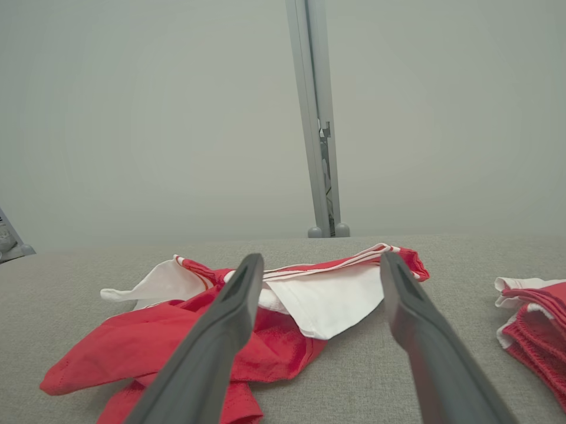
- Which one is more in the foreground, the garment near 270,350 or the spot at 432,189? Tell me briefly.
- The garment near 270,350 is in front.
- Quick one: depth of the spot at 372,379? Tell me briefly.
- The spot at 372,379 sits about 8.6 in away.
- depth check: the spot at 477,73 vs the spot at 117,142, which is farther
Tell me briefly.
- The farther one is the spot at 117,142.
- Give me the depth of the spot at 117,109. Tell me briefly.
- Maybe 29.8 in.
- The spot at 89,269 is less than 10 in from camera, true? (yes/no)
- No
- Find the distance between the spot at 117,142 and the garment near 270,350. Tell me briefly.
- It comes to 29.6 in.
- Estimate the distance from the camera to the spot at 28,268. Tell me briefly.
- It's about 21.9 in away.
